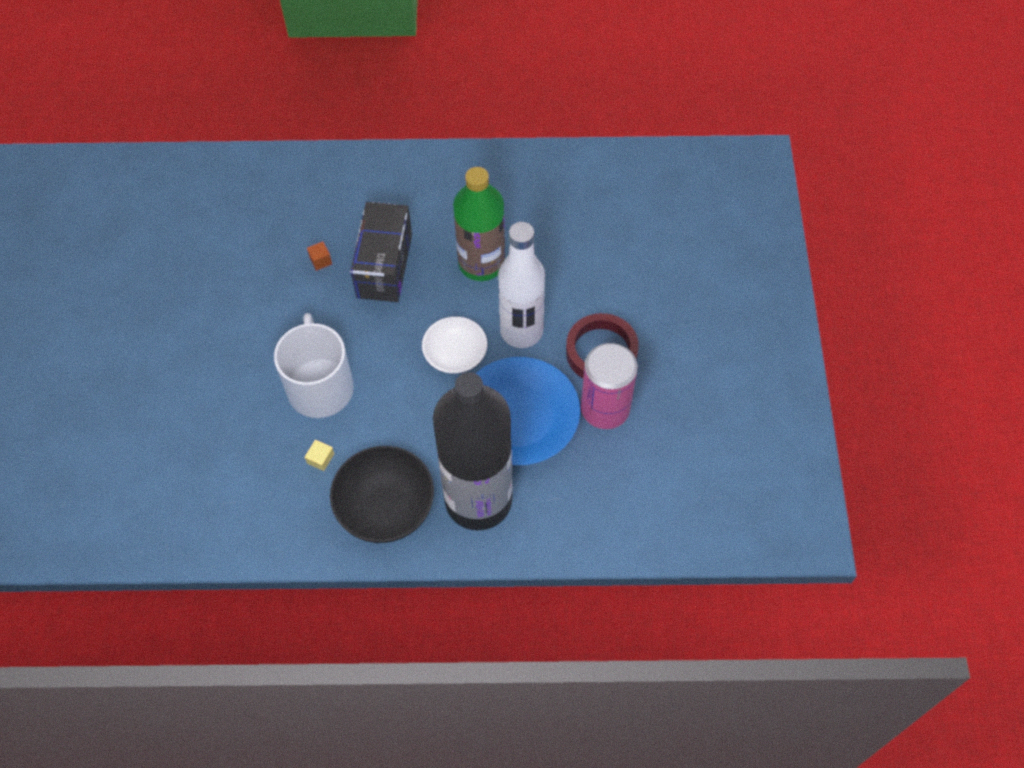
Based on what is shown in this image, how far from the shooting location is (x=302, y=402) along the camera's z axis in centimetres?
156.7

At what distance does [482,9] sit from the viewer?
296.3 cm

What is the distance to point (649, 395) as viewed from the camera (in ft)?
5.29

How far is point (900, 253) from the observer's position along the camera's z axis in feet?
8.54

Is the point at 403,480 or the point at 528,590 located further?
the point at 528,590

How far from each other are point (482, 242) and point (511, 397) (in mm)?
215

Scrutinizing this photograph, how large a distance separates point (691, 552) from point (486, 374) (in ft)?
1.18

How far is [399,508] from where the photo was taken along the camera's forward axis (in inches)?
60.36

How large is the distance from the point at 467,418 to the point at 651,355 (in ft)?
1.42

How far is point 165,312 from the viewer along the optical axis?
1.68 m

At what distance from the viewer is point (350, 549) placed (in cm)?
151.1

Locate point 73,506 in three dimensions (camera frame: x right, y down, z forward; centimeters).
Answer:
(-56.8, 15.9, 154.2)

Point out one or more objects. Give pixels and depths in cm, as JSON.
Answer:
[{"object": "bowl", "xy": [382, 494], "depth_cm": 154.3}, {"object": "plate", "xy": [534, 406], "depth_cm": 160.2}]

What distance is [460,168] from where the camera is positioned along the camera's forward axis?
1801mm

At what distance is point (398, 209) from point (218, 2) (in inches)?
62.66

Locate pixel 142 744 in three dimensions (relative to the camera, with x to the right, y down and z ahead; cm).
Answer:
(-42.8, 41.7, 137.9)

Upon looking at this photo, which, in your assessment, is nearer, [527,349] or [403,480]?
[403,480]

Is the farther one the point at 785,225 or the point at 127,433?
the point at 785,225
